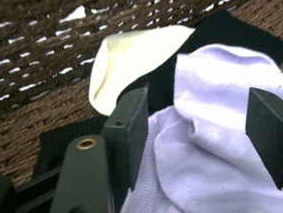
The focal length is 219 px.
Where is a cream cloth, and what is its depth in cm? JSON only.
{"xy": [128, 62], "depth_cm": 16.9}
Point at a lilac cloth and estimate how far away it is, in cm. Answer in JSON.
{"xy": [213, 92], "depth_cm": 13.3}
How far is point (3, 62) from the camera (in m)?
0.15
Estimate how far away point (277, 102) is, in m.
0.09
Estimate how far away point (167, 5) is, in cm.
18.1
